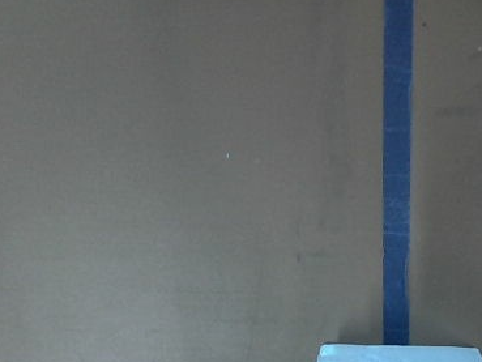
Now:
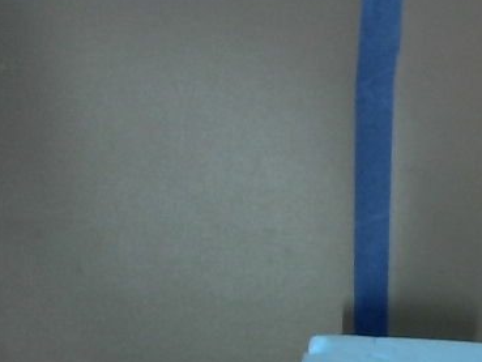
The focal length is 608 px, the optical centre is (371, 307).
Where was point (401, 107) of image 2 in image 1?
out of view
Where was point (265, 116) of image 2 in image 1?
out of view
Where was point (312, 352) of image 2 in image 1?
moved
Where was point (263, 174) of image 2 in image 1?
out of view
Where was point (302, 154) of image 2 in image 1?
out of view
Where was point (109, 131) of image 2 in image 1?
out of view
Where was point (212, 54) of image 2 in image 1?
out of view
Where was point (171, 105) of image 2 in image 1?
out of view
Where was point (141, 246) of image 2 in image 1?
out of view
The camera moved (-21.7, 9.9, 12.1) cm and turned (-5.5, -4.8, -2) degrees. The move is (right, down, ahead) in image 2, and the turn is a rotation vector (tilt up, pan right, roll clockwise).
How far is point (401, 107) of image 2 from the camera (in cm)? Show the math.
Match in image 1: out of view, so can't triangulate
Estimated depth ≈ 16.1 cm
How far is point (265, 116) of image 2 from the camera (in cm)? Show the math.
Match in image 1: out of view, so can't triangulate
Estimated depth ≈ 16.5 cm
